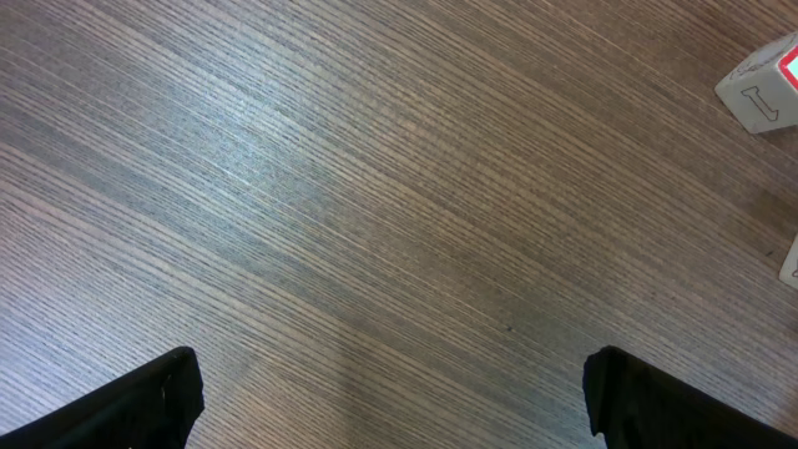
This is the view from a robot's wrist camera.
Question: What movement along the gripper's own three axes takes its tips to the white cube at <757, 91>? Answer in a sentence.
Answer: Shift 158 mm right, 48 mm up and 114 mm forward.

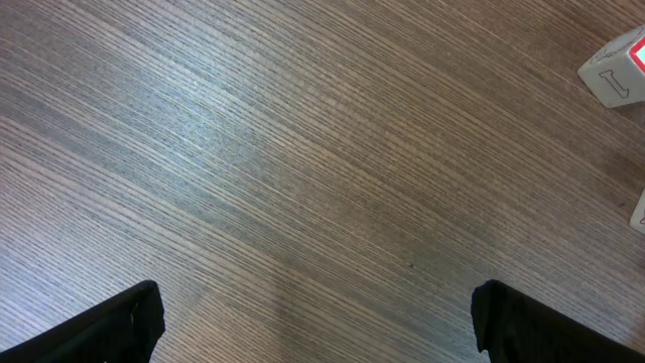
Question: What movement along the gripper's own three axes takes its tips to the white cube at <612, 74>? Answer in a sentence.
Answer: Shift 157 mm right, 48 mm up and 114 mm forward.

